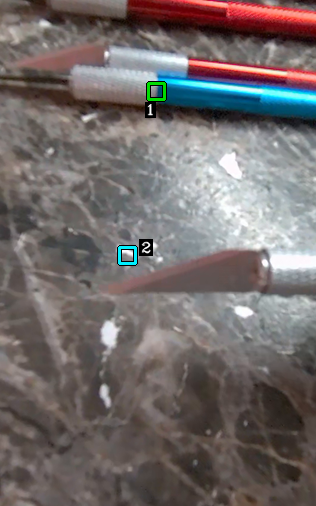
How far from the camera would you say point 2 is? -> I'd estimate 98 mm.
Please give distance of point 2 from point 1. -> It's about 46 mm.
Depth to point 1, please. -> I'd estimate 112 mm.
